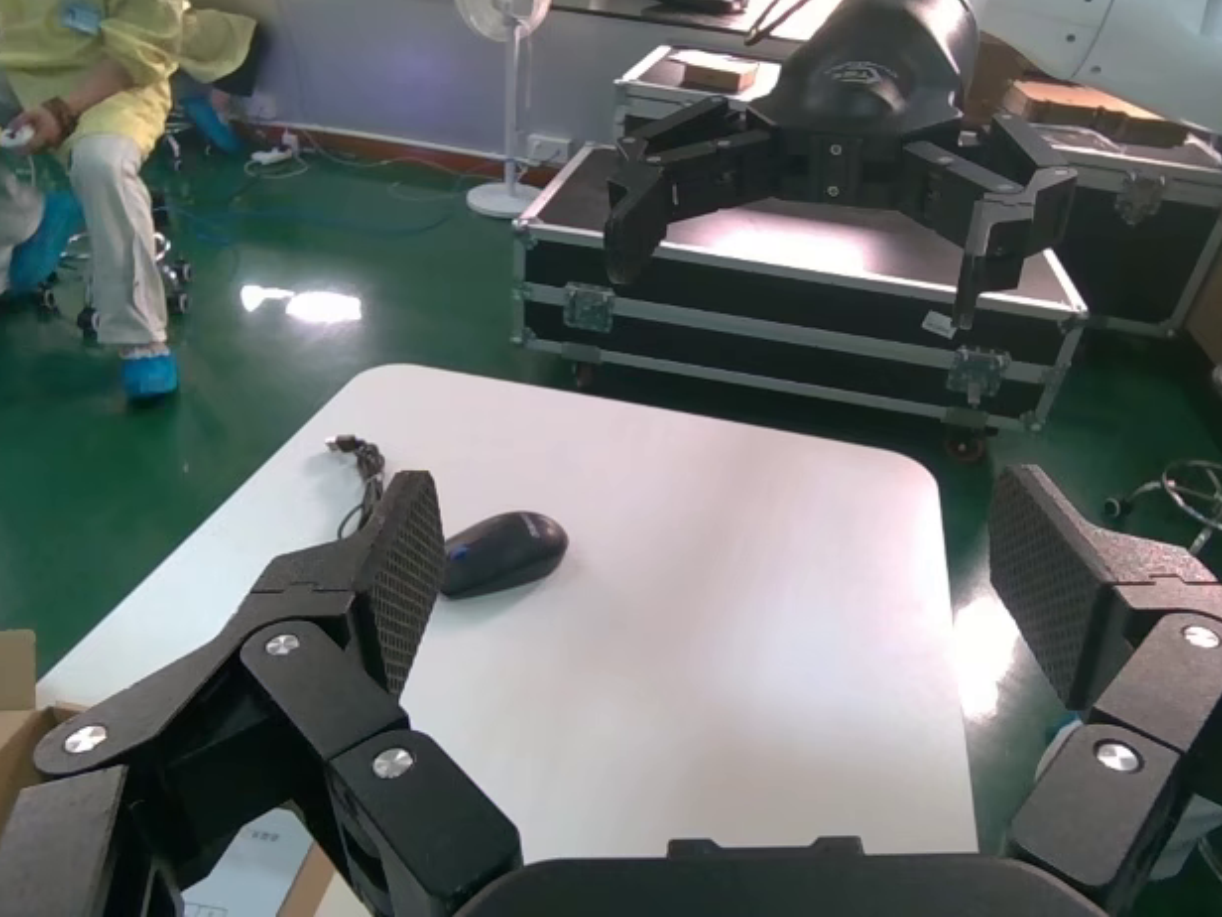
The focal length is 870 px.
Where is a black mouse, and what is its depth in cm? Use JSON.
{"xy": [506, 550], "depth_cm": 62.3}
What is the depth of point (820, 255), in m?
2.040
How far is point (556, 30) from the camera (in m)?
3.375
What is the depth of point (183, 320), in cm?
252.0
